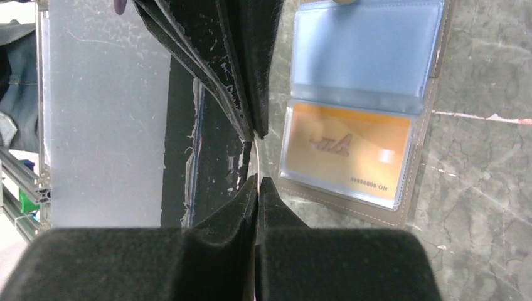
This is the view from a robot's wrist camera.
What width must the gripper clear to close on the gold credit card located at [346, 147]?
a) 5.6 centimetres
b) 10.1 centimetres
a) 5.6 centimetres
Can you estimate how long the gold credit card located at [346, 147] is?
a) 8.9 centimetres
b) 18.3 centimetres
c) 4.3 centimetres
a) 8.9 centimetres
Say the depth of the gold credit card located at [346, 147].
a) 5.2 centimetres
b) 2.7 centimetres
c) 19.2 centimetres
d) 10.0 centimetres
c) 19.2 centimetres
